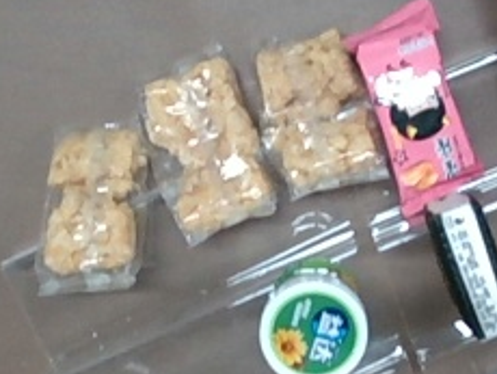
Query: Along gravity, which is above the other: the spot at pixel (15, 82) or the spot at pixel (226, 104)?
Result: The spot at pixel (226, 104) is higher.
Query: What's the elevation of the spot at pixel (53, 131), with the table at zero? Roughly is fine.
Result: Its height is 0 in.
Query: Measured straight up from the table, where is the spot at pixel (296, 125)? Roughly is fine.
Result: It's 2 in up.
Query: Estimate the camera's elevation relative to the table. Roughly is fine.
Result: The camera is at 23 in.
